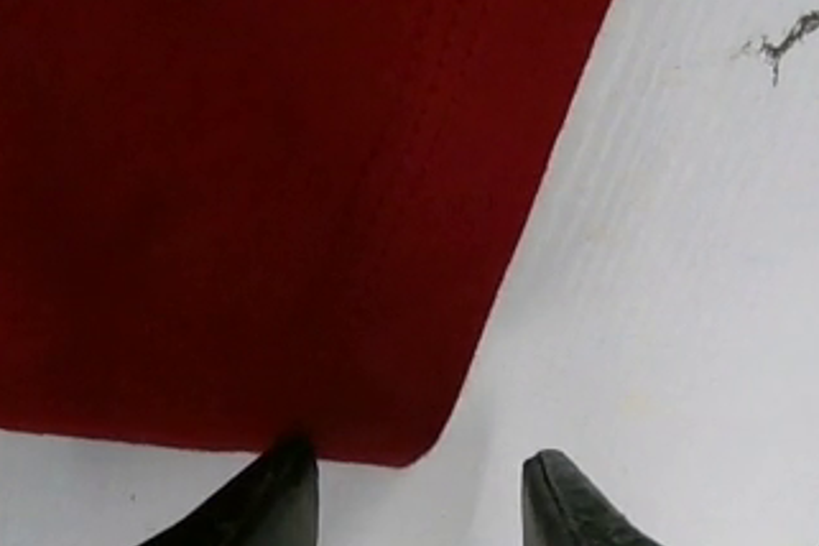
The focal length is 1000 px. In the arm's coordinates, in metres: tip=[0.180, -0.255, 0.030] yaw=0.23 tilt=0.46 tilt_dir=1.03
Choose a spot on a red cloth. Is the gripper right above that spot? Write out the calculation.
Red cloth: pixel (108, 72)
Spot straight below the gripper: (400, 419)
Error right in the picture: about -0.034 m
Error up in the picture: about 0.058 m
Picture right, in the arm's axes = (cos(yaw), sin(yaw)) = (cos(0.23), sin(0.23)) = (0.974, 0.228)
Picture up, in the arm's axes = (-sin(yaw), cos(yaw)) = (-0.228, 0.974)
Move = error right * picture right + error up * picture up = -0.034 * (0.974, 0.228) + 0.058 * (-0.228, 0.974) = (-0.046, 0.049) m
New position = tip + move = (0.180, -0.255) + (-0.046, 0.049) = (0.134, -0.206) m
Length of the move = sqrt((-0.046)^2 + 0.049^2) = 0.067 m
Lined up (within 0.02 m)? 0.067 >= 0.02, so no
